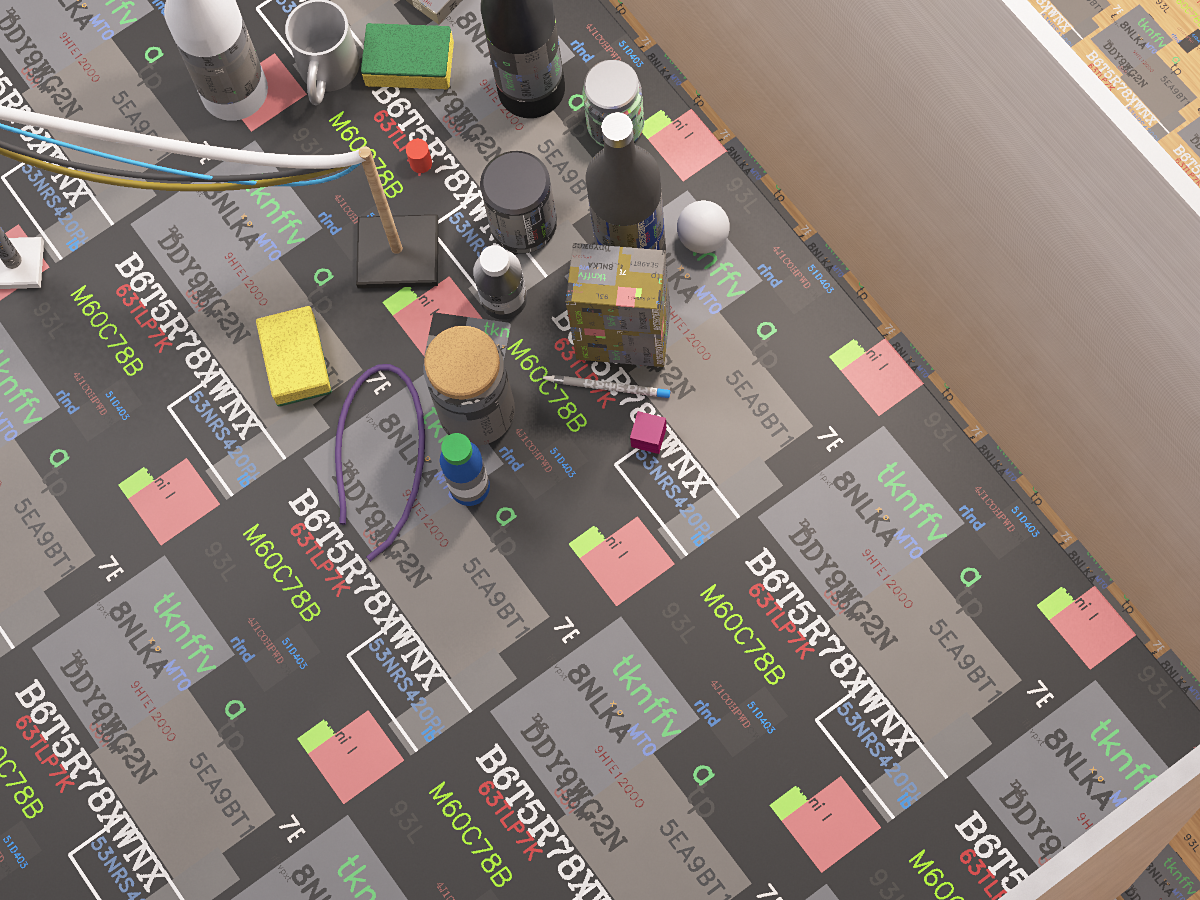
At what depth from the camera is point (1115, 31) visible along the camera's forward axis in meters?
3.712

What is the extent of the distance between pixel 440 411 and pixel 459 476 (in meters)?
0.080

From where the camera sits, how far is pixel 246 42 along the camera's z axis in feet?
8.827

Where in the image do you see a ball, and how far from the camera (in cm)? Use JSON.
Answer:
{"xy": [703, 227], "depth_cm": 266.2}

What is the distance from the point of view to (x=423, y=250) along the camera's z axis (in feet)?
8.907

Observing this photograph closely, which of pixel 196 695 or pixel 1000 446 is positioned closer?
pixel 196 695

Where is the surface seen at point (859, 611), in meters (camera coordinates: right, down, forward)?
(0.267, 0.166, 2.571)

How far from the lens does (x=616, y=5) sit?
3.774 metres

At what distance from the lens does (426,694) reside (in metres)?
2.568

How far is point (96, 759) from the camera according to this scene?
8.418 ft

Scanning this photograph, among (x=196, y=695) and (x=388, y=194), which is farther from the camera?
(x=388, y=194)

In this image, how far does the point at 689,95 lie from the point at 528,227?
1.119 meters

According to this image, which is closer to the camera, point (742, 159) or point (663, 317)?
point (663, 317)

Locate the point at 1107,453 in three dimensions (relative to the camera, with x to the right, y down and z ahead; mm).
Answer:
(637, 4, 3137)

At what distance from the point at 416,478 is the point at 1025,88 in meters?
0.766

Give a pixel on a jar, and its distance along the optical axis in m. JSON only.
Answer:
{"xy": [612, 96], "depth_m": 2.669}

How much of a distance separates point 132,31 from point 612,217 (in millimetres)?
663

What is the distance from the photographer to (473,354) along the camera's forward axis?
2.524 meters

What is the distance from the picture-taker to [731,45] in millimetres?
3439
